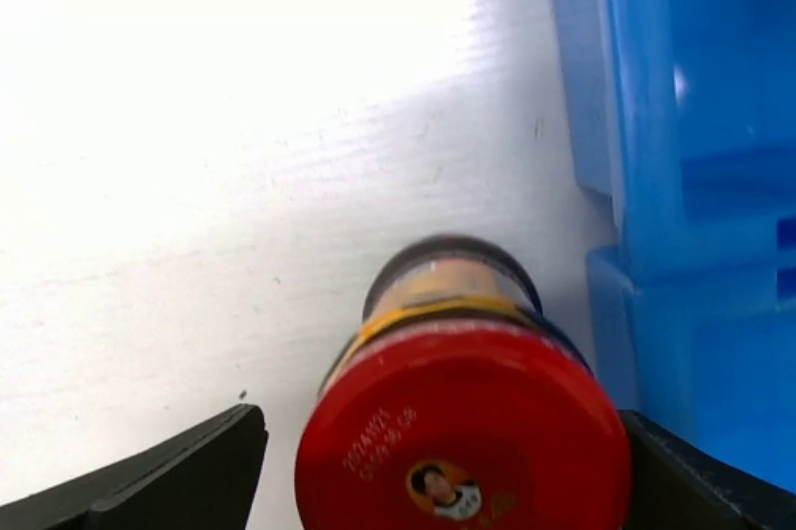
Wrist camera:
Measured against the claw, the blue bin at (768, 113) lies right.
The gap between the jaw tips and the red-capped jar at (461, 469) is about three centimetres.
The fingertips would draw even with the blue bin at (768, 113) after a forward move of thirteen centimetres.
